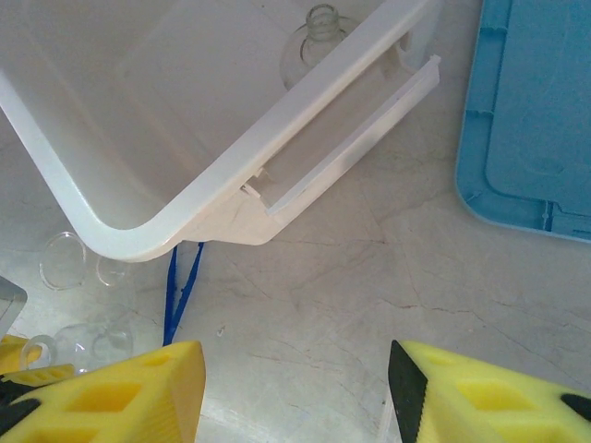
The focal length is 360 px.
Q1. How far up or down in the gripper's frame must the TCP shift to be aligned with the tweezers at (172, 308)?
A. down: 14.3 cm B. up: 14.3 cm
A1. A

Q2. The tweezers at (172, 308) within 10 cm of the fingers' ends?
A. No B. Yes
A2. A

